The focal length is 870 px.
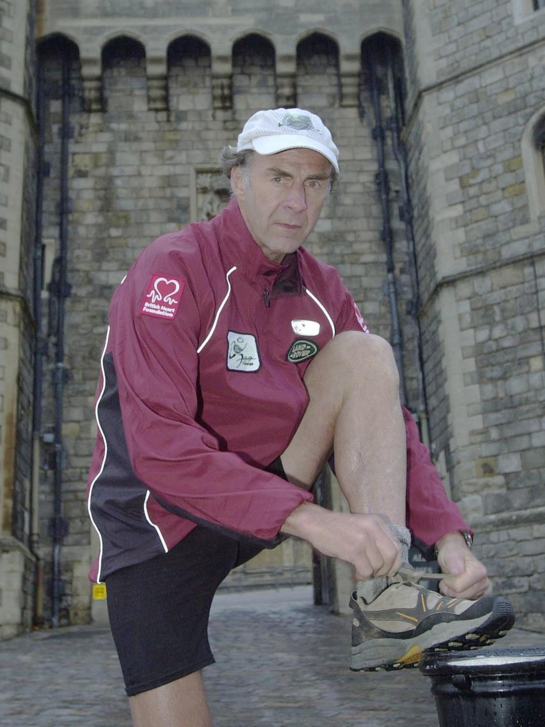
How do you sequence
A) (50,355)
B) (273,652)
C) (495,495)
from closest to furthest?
(273,652)
(495,495)
(50,355)

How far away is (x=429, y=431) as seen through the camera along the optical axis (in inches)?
423

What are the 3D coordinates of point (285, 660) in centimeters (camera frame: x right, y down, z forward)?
(10, 221, 646)

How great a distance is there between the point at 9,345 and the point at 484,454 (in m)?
5.43

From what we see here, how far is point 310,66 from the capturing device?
1238cm

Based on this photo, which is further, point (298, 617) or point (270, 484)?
point (298, 617)

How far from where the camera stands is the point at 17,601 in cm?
912

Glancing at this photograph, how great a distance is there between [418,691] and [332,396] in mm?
3340

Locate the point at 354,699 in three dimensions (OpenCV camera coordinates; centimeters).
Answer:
(45, 183, 474)

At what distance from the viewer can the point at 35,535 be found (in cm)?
1030

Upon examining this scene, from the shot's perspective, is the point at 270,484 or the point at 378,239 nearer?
the point at 270,484

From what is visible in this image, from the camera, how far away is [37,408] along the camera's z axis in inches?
422

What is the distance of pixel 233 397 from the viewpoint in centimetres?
203

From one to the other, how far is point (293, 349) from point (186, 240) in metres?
0.38

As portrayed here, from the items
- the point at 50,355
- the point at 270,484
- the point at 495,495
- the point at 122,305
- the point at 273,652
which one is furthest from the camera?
the point at 50,355

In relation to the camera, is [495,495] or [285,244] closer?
[285,244]

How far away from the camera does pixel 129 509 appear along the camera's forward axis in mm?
1989

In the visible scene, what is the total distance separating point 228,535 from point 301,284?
0.79m

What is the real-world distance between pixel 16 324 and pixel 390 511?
8.69 metres

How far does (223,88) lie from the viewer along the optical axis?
12.0 m

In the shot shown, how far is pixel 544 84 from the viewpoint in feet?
32.0

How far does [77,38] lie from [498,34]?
561 centimetres

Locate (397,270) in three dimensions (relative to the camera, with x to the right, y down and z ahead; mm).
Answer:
(1654, -1234, 11500)
